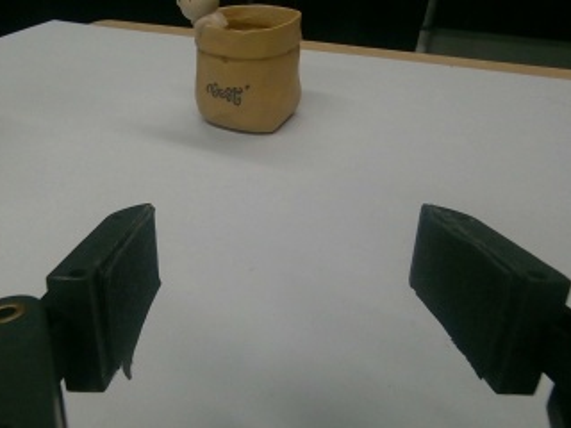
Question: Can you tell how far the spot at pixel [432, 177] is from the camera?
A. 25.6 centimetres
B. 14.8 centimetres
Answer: A.

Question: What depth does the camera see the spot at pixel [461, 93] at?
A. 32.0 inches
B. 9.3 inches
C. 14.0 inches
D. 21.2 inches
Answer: C.

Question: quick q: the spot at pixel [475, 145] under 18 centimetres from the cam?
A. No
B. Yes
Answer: A.

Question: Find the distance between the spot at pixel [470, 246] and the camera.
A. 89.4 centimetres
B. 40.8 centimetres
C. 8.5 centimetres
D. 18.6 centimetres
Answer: C.

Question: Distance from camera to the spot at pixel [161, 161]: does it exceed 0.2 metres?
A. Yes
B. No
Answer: A.

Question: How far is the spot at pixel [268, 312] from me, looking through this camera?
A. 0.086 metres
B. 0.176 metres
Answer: B.

